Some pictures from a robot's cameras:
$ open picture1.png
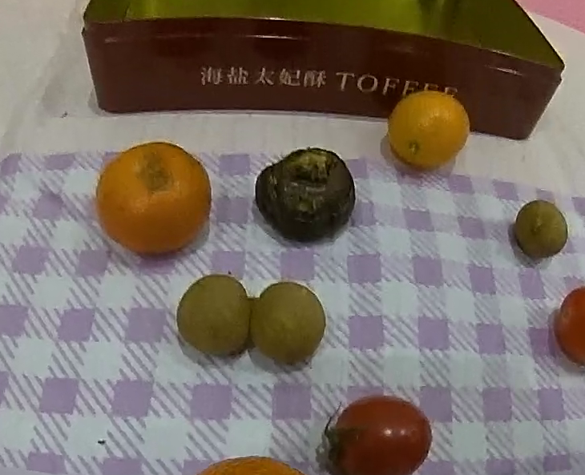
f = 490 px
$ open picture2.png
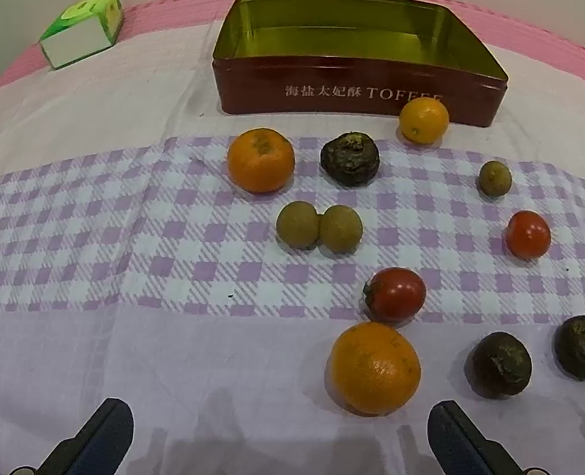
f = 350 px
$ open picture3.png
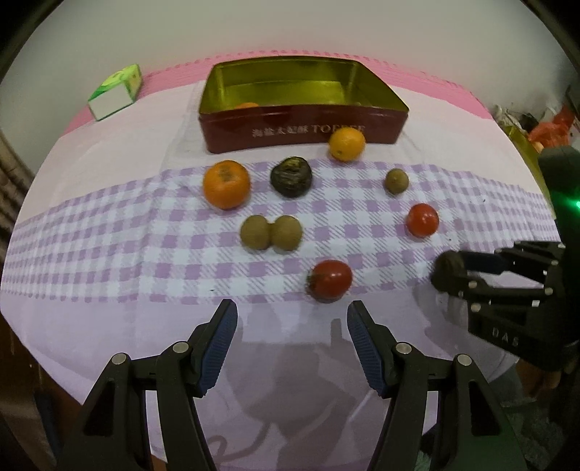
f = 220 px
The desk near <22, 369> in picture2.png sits 0.161 m from the camera.
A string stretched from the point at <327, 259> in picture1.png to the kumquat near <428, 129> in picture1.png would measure 0.074 m.
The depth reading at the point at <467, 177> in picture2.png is 0.231 m.
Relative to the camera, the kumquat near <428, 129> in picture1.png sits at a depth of 0.204 m.
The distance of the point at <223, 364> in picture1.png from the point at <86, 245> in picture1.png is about 0.072 m.
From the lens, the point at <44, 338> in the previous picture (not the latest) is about 0.172 m away.
